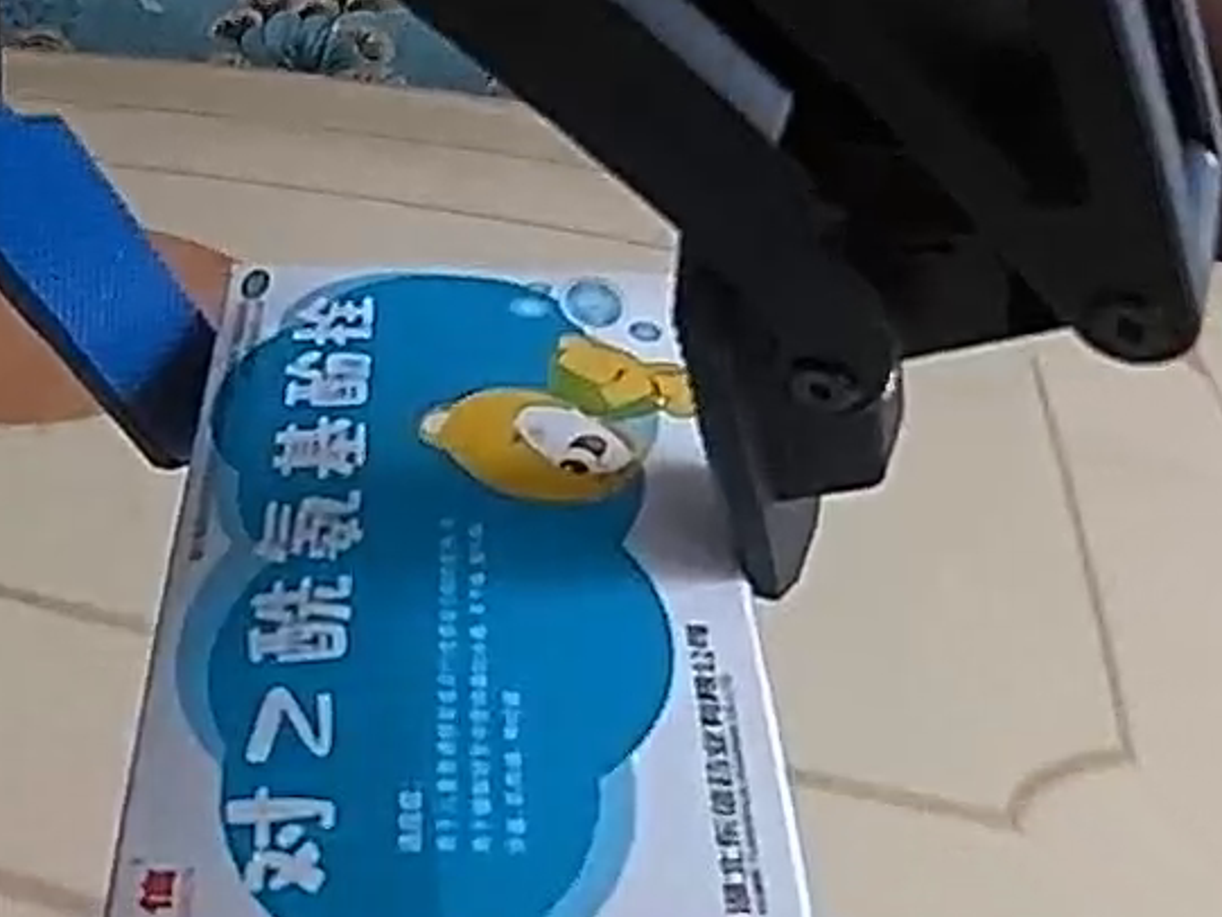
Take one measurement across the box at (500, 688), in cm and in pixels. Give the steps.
Physical size: about 5.9 cm
Edge pixels: (147, 688), (769, 688)
Size in the image = 769 - 147 = 622 px
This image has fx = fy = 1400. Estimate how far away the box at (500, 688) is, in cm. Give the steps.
Distance = focal length * physical size / size in the image = 1400 * 5.9 / 622 = 13.3 cm
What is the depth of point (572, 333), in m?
0.169
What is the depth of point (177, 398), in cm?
16.4
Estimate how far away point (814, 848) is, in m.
0.336
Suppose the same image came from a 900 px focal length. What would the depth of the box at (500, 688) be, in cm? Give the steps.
Distance = focal length * physical size / size in the image = 900 * 5.9 / 622 = 8.5 cm
